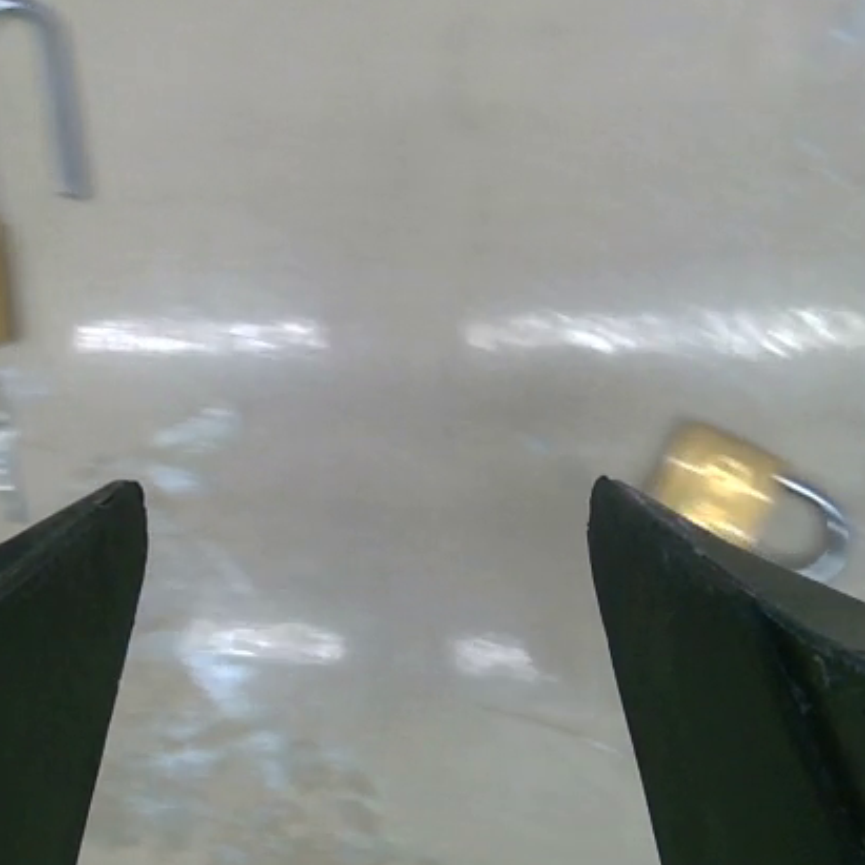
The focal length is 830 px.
- how far is the small brass padlock at pixel (718, 480) away from the gripper tips
I need it in meters. Just the number.
= 0.153
